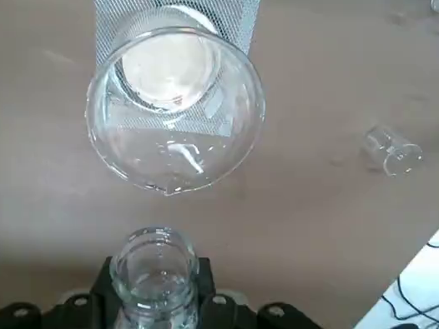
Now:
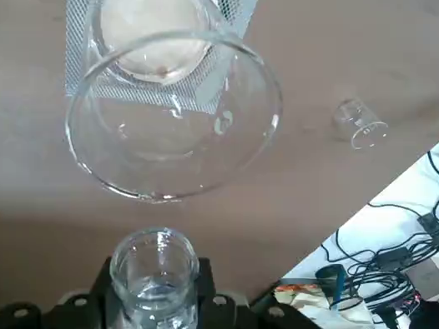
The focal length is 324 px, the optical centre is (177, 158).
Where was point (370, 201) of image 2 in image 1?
[429, 241]
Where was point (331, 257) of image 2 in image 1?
[400, 314]
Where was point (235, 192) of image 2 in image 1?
[273, 234]
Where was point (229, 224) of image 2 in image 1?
[271, 271]
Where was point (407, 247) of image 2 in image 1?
out of view
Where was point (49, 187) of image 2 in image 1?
[90, 234]
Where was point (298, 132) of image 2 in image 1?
[328, 165]
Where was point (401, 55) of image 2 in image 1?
[418, 79]
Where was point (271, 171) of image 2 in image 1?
[307, 209]
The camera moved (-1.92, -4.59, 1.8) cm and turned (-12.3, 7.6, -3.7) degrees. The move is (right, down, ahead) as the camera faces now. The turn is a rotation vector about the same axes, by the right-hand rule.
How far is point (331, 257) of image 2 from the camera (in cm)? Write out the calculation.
Same point in image 1: (400, 314)
Lens distortion: small
Corrected for the turn = (400, 314) rotated by (12.3, -7.6, 3.7) degrees = (322, 238)
Shift in y = 238 - 257 = -19 px
Pixels from centre = 238 - 158 = 80 px
Depth = (focal length × move down - pixels from centre × move ahead) / shift = (324 × (-4.59) - 80 × 1.8) / (-19) = (-1487.16 - 144) / (-19) = -1631.16 / (-19) = 85.9 cm
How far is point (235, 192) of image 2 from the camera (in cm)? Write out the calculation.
Same point in image 1: (273, 234)
Lens distortion: small
Corrected for the turn = (273, 234) rotated by (12.3, -7.6, 3.7) degrees = (223, 166)
Shift in y = 166 - 192 = -26 px
Pixels from centre = 166 - 158 = 8 px
Depth = (focal length × move down - pixels from centre × move ahead) / shift = (324 × (-4.59) - 8 × 1.8) / (-26) = (-1487.16 - 14.4) / (-26) = -1501.56 / (-26) = 57.8 cm
